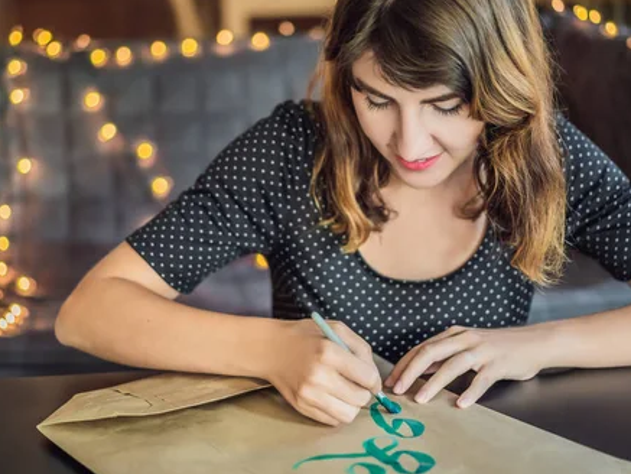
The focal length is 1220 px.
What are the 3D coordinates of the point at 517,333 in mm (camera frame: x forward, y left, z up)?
(1206, -200, -95)

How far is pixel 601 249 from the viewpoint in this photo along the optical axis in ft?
4.67

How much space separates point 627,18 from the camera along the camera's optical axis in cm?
396

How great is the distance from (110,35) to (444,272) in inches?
150

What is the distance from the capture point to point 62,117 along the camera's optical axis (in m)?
2.38

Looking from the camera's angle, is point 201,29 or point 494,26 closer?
point 494,26

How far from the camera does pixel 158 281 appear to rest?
1.34 m

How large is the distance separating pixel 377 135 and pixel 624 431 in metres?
0.41

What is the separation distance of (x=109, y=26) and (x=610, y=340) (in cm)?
404

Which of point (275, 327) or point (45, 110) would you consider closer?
point (275, 327)

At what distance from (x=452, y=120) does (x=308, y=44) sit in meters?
1.24

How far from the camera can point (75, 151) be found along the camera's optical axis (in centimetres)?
238

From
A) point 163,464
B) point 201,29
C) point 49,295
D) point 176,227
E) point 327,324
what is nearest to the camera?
point 163,464

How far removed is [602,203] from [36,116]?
1309mm

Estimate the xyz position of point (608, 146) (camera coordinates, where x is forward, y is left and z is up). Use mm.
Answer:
(2250, -539, 166)

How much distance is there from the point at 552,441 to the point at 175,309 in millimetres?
425

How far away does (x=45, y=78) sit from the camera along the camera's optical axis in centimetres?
237

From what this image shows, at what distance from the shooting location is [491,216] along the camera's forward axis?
142 cm

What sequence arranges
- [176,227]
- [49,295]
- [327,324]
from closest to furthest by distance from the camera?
[327,324] → [176,227] → [49,295]

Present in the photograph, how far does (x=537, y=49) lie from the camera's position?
1302mm

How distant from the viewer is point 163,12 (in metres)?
4.93

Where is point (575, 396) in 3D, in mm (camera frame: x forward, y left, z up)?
(1103, -234, -144)
